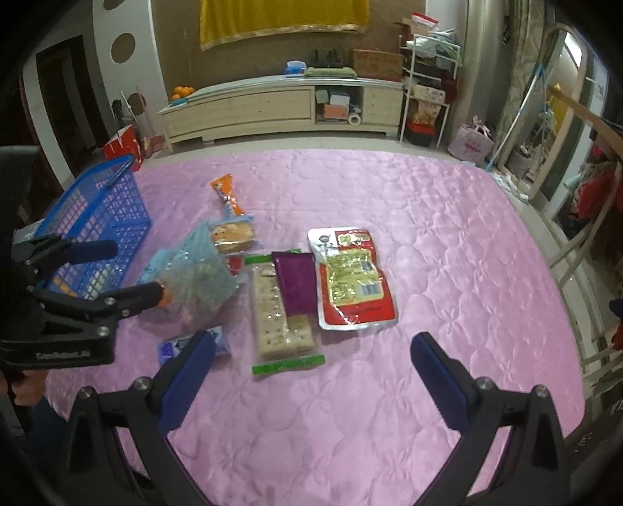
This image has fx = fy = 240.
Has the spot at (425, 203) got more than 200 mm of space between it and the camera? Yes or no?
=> Yes.
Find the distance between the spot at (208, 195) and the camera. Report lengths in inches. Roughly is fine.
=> It's about 14 in away.
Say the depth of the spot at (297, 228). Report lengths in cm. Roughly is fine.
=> About 31 cm from the camera.
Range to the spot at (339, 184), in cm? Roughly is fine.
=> Close to 37 cm.
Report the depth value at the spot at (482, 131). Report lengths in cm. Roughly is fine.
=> Depth: 111 cm.
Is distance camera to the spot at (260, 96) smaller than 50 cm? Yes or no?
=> No.
